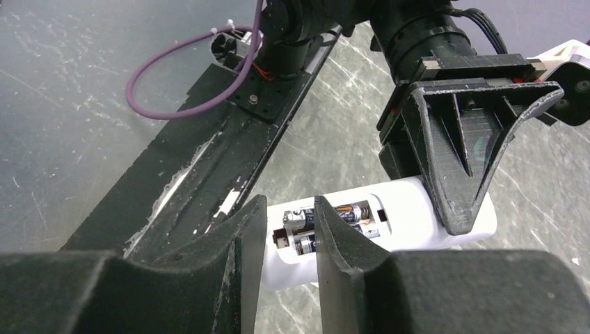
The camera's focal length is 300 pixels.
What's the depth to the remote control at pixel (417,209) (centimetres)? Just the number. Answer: 16.4
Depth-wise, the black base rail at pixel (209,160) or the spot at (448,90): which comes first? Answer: spot at (448,90)
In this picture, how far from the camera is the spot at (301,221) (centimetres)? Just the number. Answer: 15.6
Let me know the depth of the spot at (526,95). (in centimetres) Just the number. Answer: 18.6
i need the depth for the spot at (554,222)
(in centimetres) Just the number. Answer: 43.2
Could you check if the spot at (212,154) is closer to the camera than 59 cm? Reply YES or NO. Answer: YES
